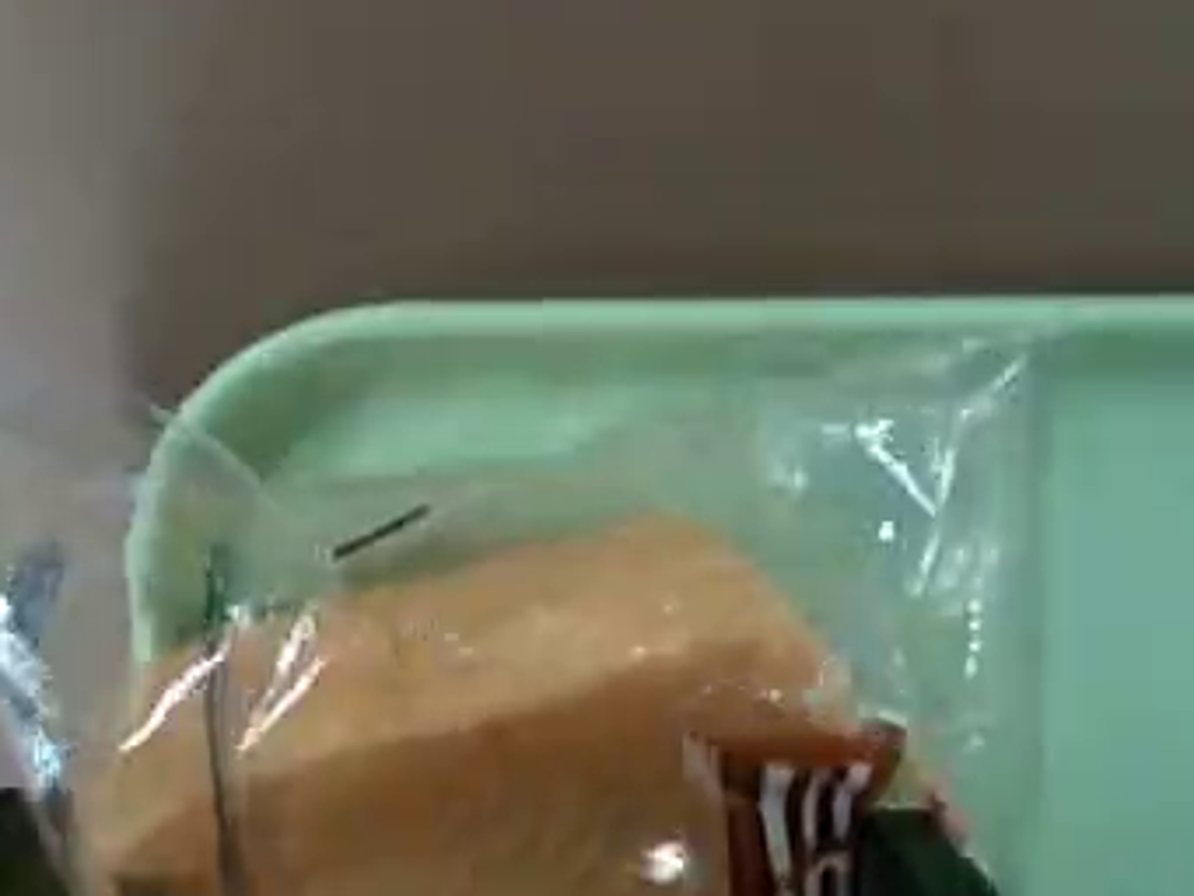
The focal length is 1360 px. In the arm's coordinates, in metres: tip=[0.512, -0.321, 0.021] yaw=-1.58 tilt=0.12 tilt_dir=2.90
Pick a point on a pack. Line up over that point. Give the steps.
Pack: pixel (474, 841)
Where the gripper would land: (477, 813)
Gap right in the picture ≈ 0.002 m
Gap up in the picture ≈ 0.013 m (measured parallel to the ground, though from here the point appears below the landing spot)
Picture right, in the arm's axes = (cos(yaw), sin(yaw)) = (cos(-1.58), sin(-1.58)) = (-0.009, -1.000)
Picture up, in the arm's axes = (-sin(yaw), cos(yaw)) = (1.000, -0.009)
Move = gap right × picture right + gap up × picture up = 0.002 × (-0.009, -1.000) + 0.013 × (1.000, -0.009) = (0.013, -0.002) m
Goal = tip + move = (0.512, -0.321) + (0.013, -0.002) = (0.525, -0.323) m
Length of the move = √(0.013² + (-0.002)²) = 0.013 m
Lined up already (within 0.02 m)? 0.013 < 0.02, so yes
